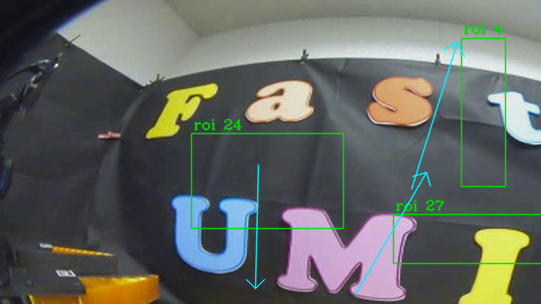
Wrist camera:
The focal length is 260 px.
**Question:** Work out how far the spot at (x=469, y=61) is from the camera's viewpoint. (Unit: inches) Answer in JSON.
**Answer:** {"estimate_in": 29.9}

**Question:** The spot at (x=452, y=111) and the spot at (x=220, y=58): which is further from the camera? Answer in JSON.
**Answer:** {"estimate": "spot at (x=220, y=58)"}

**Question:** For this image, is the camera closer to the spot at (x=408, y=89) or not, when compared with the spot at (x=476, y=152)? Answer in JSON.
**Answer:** {"estimate": false}

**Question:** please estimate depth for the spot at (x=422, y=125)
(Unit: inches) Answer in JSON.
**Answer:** {"estimate_in": 26.7}

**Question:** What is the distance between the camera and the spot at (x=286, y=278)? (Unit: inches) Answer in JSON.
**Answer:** {"estimate_in": 26.4}

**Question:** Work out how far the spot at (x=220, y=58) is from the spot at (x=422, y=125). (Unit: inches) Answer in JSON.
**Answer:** {"estimate_in": 39.2}

